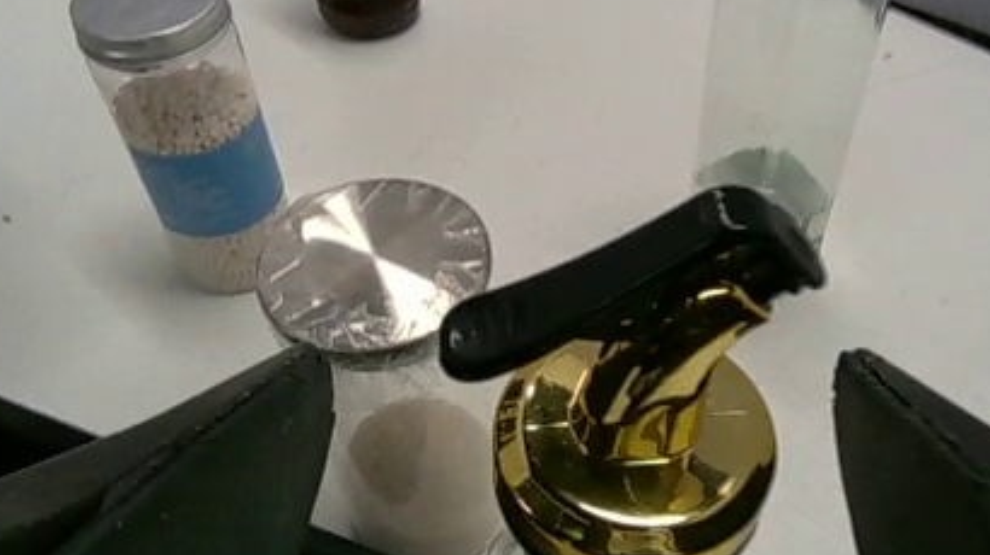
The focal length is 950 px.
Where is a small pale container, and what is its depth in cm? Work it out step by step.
Position in the image: (155, 32)
Opposite edges: (130, 153), (255, 96)
Apparent size = sqrt((255 - 130)^2 + (153 - 96)^2) = 137 px
Physical size: about 5.6 cm
Distance = focal length * physical size / apparent size = 950 * 5.6 / 137 = 38.8 cm
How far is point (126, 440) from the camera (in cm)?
10.1
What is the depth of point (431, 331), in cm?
26.2
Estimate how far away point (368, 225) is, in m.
0.286
